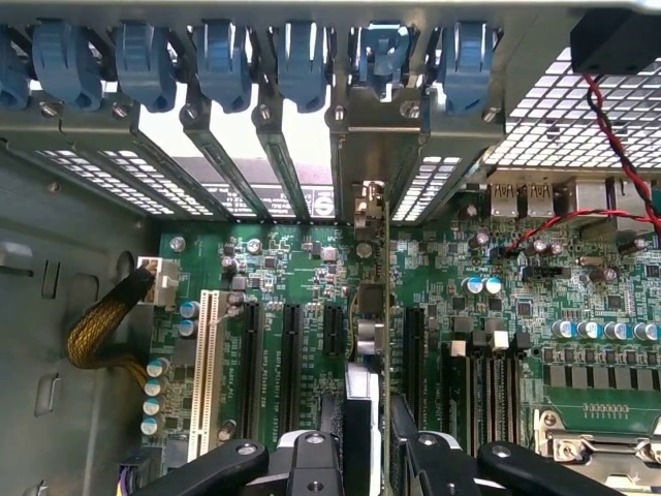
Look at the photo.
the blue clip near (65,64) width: 1.4 cm.
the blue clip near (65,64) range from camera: 10.0 cm.
